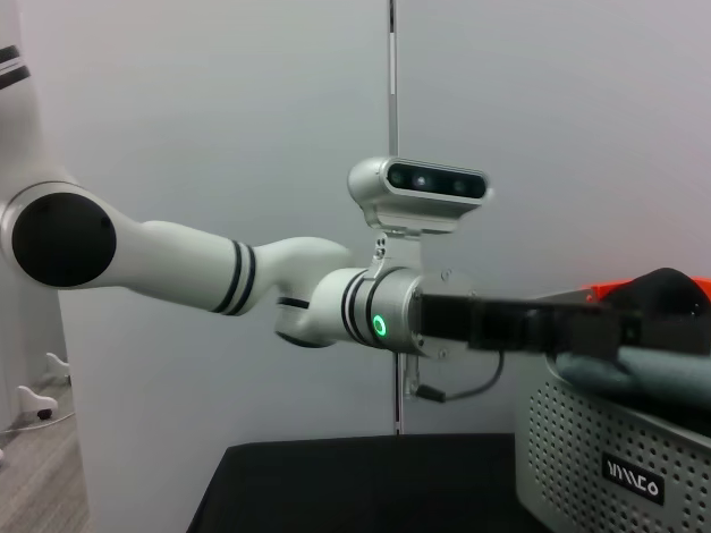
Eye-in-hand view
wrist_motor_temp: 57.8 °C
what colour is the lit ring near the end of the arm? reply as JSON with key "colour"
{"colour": "green"}
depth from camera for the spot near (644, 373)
45.9cm from the camera.
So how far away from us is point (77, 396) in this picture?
Roughly 78.4cm.
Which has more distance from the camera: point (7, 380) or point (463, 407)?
Point (7, 380) is deeper.
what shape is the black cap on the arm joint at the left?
Round, like a disc
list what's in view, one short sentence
A white robot arm with a camera mounted on it, a perforated grey basket holding some items, a black surface and pale wall panels.
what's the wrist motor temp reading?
57.8 °C
